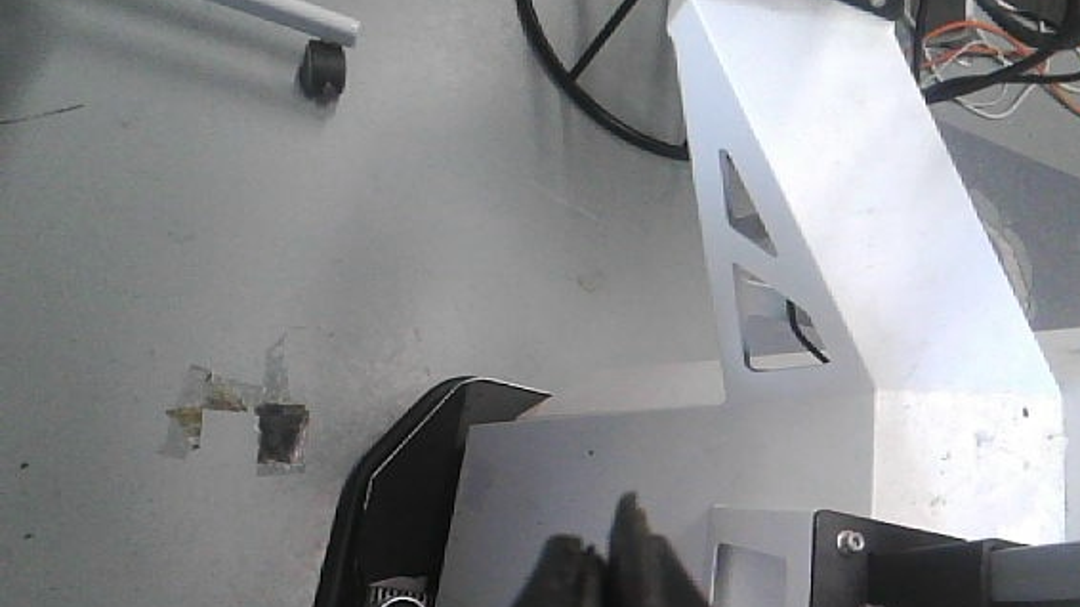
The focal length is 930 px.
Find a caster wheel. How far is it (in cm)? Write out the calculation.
Location: (325, 71)
Endpoints: (321, 41), (321, 102)
Span in the image = 102 - 41 = 61 px
Actual span ~ 6.6 cm
Depth = focal length * actual span / span in the image = 930 * 6.6 / 61 = 100.6 cm
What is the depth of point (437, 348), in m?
1.077
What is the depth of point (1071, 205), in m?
1.536
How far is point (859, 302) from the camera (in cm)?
45.8
